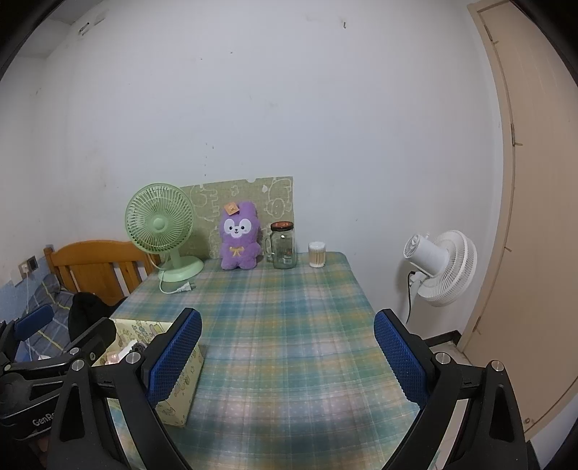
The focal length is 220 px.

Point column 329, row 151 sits 0.691 metres from the camera.
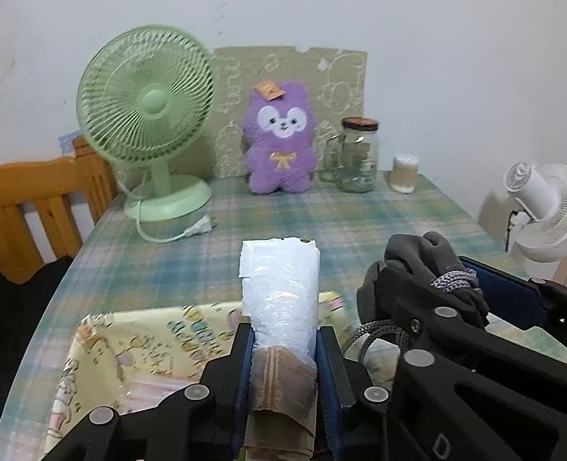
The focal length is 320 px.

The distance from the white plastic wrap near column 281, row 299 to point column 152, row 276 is 0.329 metres.
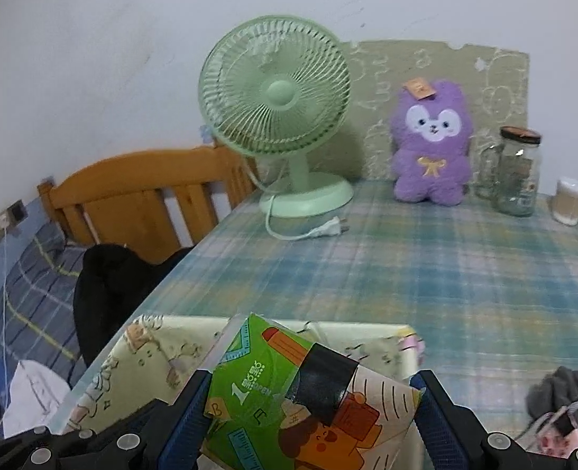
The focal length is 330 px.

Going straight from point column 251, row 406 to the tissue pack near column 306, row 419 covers 0.019 metres.
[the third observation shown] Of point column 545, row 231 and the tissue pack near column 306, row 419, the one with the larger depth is point column 545, row 231.
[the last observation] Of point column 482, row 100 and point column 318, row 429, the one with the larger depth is point column 482, row 100.
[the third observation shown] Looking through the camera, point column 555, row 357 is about 0.215 metres away.
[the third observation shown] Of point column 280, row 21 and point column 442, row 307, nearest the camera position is point column 442, row 307.
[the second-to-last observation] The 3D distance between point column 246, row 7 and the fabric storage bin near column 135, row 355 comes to 0.611 metres.
